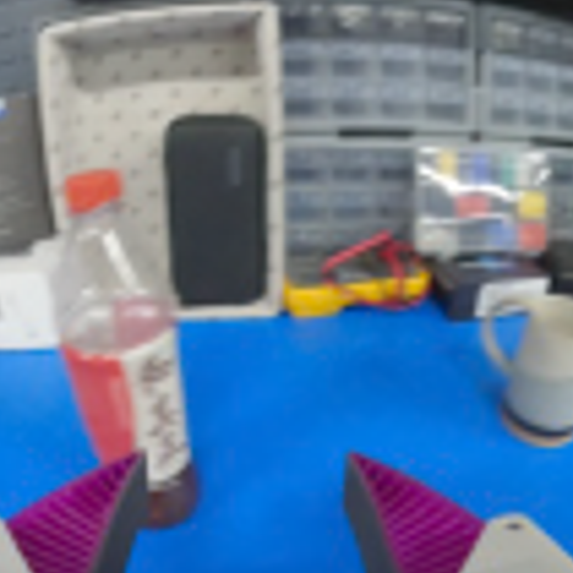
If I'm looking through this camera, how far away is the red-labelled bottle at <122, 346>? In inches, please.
9 inches.

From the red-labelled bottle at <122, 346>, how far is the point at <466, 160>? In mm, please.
480 millimetres.

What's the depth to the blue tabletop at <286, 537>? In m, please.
0.28 metres.

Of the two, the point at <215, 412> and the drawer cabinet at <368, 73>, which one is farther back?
The drawer cabinet at <368, 73>.

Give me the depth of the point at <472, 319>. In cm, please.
54 centimetres.

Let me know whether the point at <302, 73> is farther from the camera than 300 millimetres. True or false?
True.

